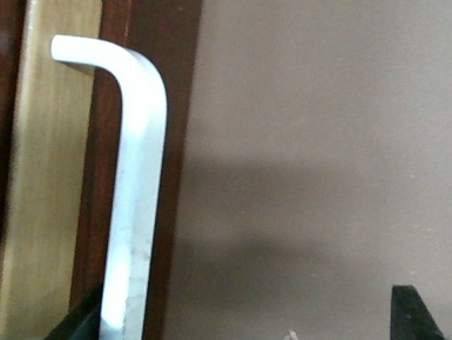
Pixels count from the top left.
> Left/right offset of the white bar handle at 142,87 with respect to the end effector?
28mm left, more or less.
